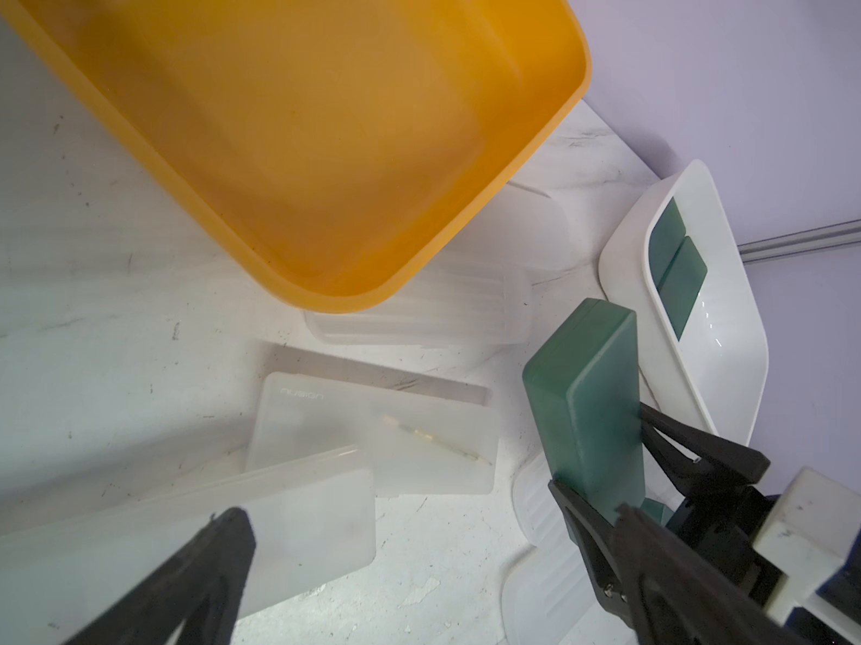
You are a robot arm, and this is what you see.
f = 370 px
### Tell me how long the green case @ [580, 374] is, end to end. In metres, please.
I make the green case @ [580, 374] about 0.116 meters.

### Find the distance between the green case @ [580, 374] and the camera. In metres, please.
Around 0.190 meters.

